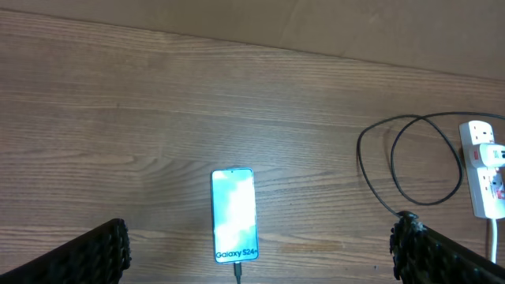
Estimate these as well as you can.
How far forward, along the gripper's axis, is the phone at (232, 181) from the tips of the jaws, in centimeters? A rough figure will do. Leave out the unit. 32
The gripper needs to line up with the phone; what side-to-side move does that take, in centimeters? A rough figure will do. left by 4
